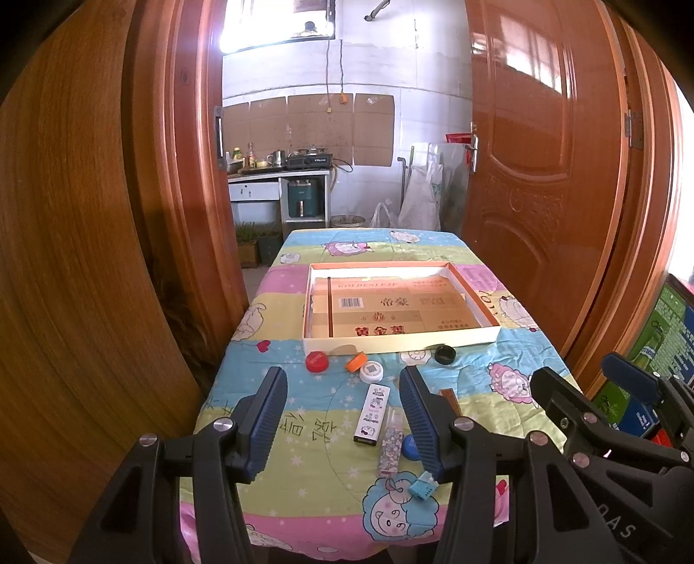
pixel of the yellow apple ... yellow apple not visible
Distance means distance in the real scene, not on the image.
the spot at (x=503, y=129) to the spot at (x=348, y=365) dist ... 40.5 inches
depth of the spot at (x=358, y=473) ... 8.8 inches
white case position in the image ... (x=371, y=414)
